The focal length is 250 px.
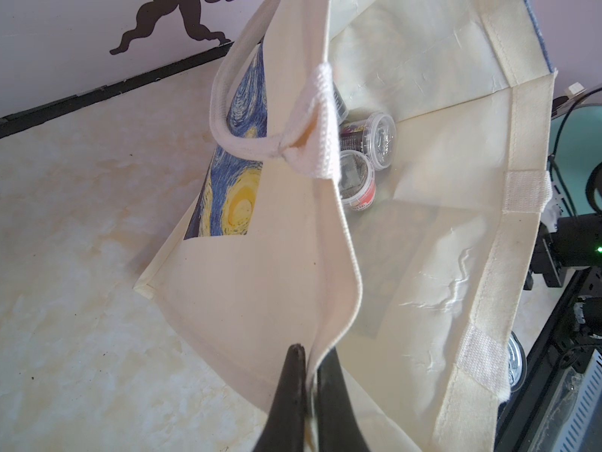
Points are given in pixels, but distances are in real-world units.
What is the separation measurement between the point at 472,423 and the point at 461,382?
25 millimetres

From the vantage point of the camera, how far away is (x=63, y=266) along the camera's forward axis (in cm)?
30.8

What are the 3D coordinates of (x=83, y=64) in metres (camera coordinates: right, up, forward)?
(-0.313, 0.217, 0.361)

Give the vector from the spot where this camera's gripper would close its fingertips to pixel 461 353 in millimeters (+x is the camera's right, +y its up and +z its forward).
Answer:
(134, -53, 117)

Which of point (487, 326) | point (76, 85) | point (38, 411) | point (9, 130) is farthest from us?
point (76, 85)

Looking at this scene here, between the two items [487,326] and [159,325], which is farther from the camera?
[159,325]

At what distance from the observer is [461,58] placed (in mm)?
254

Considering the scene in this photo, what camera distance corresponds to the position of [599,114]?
1.218 feet

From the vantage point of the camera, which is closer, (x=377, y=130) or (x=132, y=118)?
(x=377, y=130)

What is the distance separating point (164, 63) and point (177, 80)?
54 millimetres

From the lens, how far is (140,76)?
407mm

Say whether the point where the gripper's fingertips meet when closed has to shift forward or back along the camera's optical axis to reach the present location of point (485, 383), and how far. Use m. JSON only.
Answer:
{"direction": "forward", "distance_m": 0.102}

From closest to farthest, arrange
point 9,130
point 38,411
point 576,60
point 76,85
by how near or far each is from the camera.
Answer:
point 38,411, point 9,130, point 76,85, point 576,60

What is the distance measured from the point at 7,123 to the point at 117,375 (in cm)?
34.4

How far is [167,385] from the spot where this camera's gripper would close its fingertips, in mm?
287

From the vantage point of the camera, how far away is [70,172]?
0.336 metres

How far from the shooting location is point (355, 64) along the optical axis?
1.031ft

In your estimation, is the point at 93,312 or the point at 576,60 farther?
the point at 576,60

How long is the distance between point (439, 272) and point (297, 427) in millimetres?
244

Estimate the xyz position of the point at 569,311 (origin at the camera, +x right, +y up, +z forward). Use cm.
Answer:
(50.0, -14.9, 46.5)

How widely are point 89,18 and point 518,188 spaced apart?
54.8 centimetres

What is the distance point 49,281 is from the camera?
30.1cm

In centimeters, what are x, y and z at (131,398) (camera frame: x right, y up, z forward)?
(-19.0, -18.1, 29.2)

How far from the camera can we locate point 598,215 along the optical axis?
279mm

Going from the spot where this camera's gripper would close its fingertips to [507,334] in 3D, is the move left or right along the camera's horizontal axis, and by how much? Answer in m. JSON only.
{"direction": "right", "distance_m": 0.169}

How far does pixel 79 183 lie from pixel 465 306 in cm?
46.9

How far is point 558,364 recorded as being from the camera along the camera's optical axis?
1.413 ft
